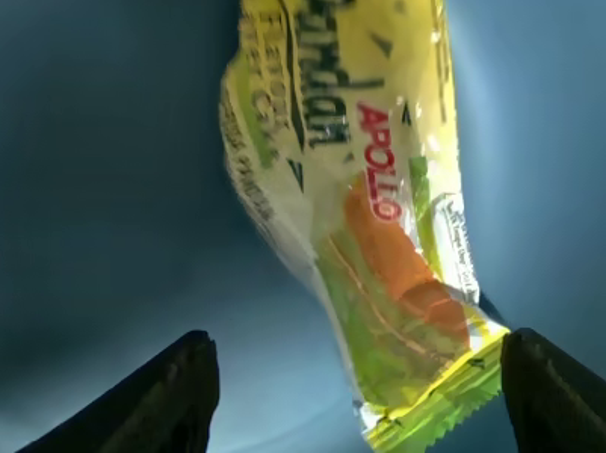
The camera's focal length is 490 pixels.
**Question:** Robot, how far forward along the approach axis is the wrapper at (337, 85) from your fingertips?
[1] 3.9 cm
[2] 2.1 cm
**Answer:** [2] 2.1 cm

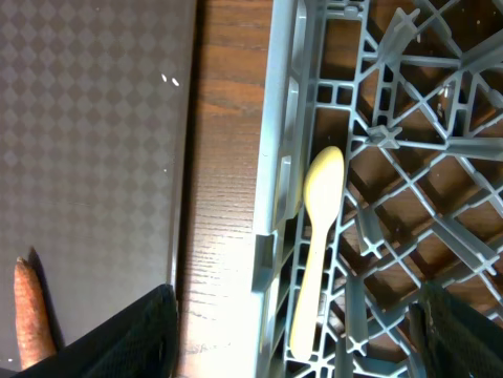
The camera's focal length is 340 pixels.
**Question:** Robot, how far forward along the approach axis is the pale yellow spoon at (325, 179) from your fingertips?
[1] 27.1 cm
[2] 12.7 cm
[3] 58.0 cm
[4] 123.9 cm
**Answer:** [2] 12.7 cm

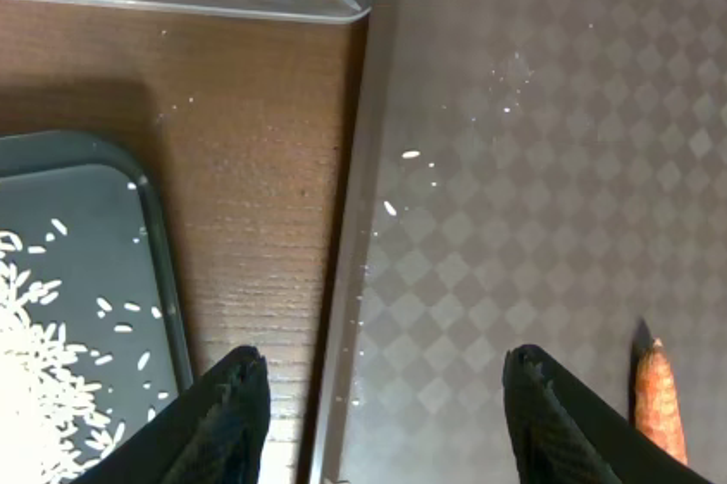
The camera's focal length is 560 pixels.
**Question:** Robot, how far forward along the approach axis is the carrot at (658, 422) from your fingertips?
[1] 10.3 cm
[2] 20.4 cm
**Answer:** [1] 10.3 cm

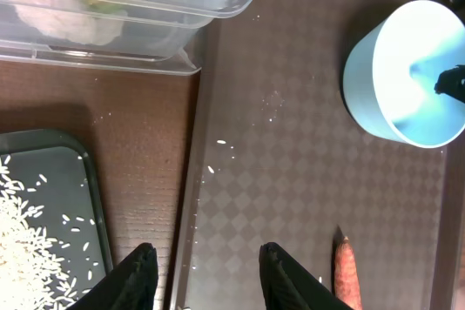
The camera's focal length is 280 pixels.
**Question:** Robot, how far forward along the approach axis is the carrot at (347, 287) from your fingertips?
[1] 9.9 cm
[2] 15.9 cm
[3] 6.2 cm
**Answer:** [1] 9.9 cm

